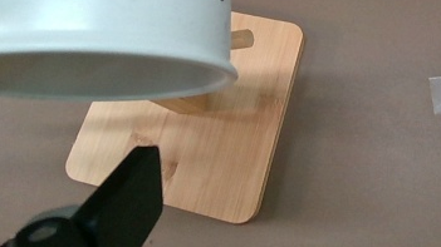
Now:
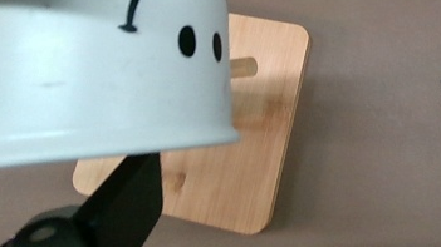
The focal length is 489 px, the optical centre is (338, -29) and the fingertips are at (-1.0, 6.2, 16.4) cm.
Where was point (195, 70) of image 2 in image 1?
[202, 0]
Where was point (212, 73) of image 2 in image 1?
[216, 7]
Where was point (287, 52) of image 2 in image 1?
[281, 48]
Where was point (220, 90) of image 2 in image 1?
[222, 25]
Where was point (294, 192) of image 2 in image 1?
[283, 185]
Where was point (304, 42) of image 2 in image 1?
[298, 38]
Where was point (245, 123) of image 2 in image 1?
[238, 115]
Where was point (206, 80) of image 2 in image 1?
[211, 11]
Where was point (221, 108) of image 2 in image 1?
[223, 41]
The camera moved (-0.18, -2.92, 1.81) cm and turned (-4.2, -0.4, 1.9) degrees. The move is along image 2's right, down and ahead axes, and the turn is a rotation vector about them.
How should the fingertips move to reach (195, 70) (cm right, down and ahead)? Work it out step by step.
In image 1: (202, 0)
Lens distortion: small
Without the rotation = (202, 0) rotated by (4.2, 0.4, -1.9) degrees = (206, -31)
Parallax in y = -31 - 70 = -101 px
Pixels from centre = -31 - (-29) = -2 px
Depth = (focal length · move down - pixels from centre · move ahead) / parallax = (489 · (-2.92) - (-2) · 1.81) / (-101) = (-1427.88 - (-3.62)) / (-101) = -1424.26 / (-101) = 14.1 cm
Right of the camera = (x - centre x) · depth / focal length = (195 - 338) · 14.1 / 489 = -4.1 cm
Down from the camera = (y - centre y) · depth / focal length = (70 - (-29)) · 14.1 / 489 = 2.9 cm
Offset = (right, down, depth) - fingertips = (-4.1, 2.9, 14.1) - (-1.0, 6.2, 16.4) = (-3.1, -3.3, -2.3) cm
Between the fingers? no
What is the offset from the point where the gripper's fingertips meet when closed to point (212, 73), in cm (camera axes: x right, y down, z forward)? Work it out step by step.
In image 1: (216, 7)
Lens distortion: small
Without the rotation = (216, 7) rotated by (4.2, 0.4, -1.9) degrees = (221, -25)
Parallax in y = -25 - 73 = -98 px
Pixels from centre = -25 - (-29) = 4 px
Depth = (focal length · move down - pixels from centre · move ahead) / parallax = (489 · (-2.92) - 4 · 1.81) / (-98) = (-1427.88 - 7.24) / (-98) = -1435.12 / (-98) = 14.6 cm
Right of the camera = (x - centre x) · depth / focal length = (212 - 338) · 14.6 / 489 = -3.8 cm
Down from the camera = (y - centre y) · depth / focal length = (73 - (-29)) · 14.6 / 489 = 3.0 cm
Offset = (right, down, depth) - fingertips = (-3.8, 3.0, 14.6) - (-1.0, 6.2, 16.4) = (-2.8, -3.2, -1.8) cm
Between the fingers? no
